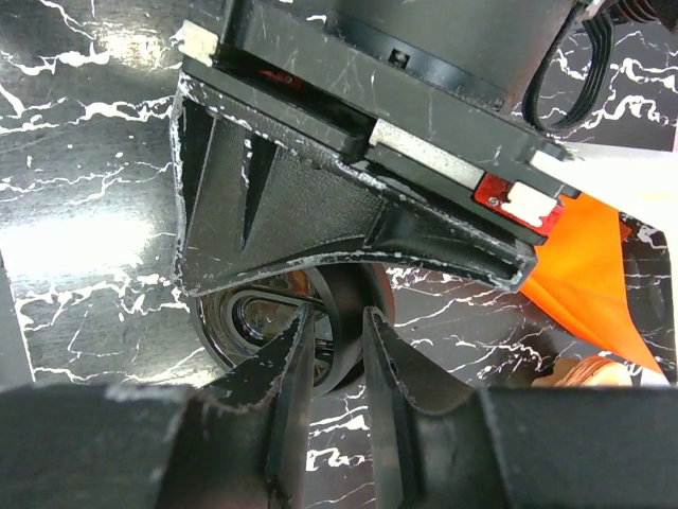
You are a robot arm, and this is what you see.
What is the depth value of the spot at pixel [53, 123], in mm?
About 275 millimetres from the camera.
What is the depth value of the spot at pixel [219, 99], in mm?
About 102 millimetres from the camera.
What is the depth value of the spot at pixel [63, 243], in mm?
About 291 millimetres from the camera.
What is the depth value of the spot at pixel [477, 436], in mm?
About 42 millimetres from the camera.
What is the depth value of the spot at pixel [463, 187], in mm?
About 98 millimetres from the camera.
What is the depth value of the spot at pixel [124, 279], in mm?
About 311 millimetres from the camera.
